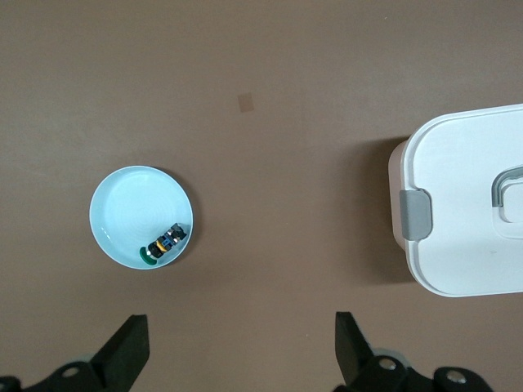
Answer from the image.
1. Judging by the image, how wide do you think the blue plate at column 127, row 216 is? Reply in plain English.
Something like 186 mm.
2. Figure out whether the green switch at column 166, row 243 or the box at column 466, row 212 is nearer the camera. Reply in plain English.
The closer one is the box.
3. Camera distance of the blue plate at column 127, row 216? Reply in plain English.
Roughly 572 mm from the viewpoint.
